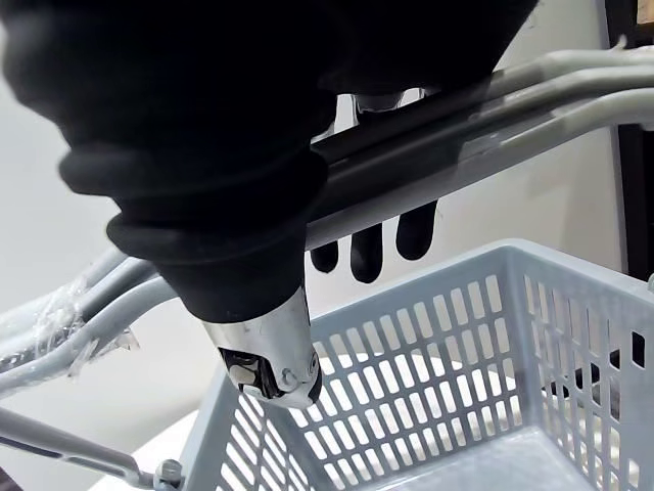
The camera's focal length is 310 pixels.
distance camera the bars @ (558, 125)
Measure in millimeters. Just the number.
90
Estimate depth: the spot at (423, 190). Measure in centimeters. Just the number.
9.5
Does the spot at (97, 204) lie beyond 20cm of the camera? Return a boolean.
True
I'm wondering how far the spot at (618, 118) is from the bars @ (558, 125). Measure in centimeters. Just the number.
1.8
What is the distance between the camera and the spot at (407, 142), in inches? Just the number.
3.6
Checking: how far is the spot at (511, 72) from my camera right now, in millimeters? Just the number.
91
